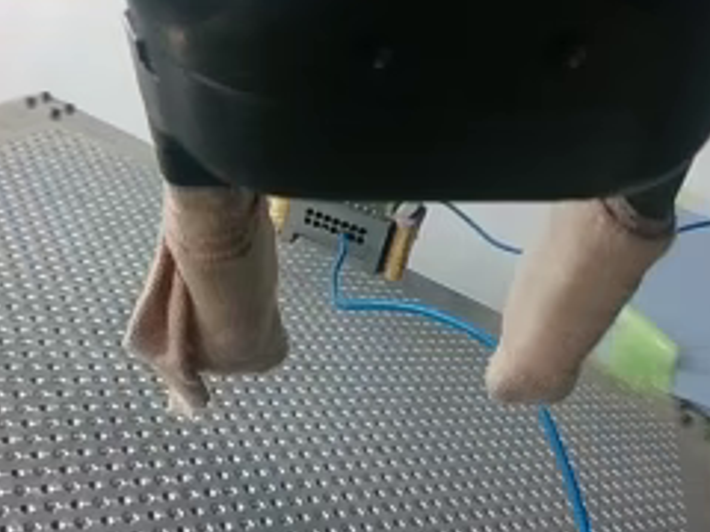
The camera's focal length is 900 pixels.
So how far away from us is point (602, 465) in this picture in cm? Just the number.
78.9
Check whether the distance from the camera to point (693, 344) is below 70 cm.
no
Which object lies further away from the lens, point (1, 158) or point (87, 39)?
point (87, 39)
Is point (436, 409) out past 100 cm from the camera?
no
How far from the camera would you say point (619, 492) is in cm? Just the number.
76.1
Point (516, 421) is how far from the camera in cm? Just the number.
79.8
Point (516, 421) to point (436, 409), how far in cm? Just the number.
8.1
